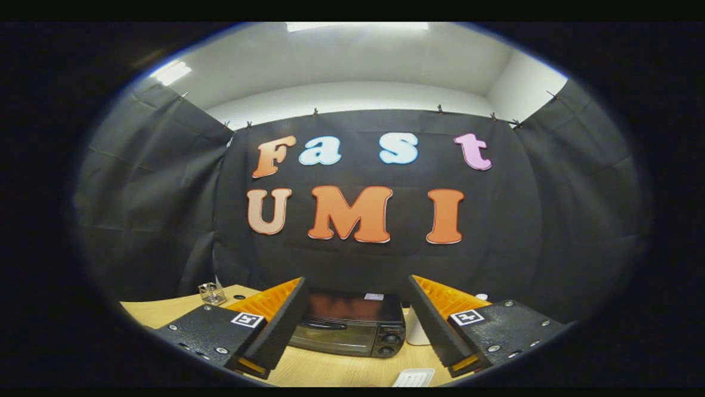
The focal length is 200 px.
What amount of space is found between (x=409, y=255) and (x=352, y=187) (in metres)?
0.415

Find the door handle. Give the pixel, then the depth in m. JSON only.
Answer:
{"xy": [323, 326], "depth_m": 0.375}

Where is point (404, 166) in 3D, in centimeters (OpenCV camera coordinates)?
(23.1, -16.7, 84.0)

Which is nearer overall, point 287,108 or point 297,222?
point 297,222

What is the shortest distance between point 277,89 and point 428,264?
2.313 metres

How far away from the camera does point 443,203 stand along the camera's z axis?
0.774m

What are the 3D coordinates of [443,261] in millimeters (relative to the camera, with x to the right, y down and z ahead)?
(382, 296, 717)

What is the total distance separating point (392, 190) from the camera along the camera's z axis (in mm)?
822

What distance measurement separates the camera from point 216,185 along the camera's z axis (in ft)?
3.448

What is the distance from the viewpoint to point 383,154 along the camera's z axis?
87.0cm

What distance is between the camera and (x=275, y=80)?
1.608 m

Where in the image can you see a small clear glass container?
(211, 294)

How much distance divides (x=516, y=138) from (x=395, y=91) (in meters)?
1.240

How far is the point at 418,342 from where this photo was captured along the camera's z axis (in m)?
0.385

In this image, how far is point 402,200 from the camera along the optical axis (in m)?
0.807

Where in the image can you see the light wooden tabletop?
[162, 312]

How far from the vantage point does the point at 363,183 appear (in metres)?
0.854

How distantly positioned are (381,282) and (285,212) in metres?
0.572

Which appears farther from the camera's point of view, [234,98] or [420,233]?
[234,98]

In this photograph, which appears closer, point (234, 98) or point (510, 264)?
point (510, 264)

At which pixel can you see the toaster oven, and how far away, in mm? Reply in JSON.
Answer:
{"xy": [353, 329], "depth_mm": 369}
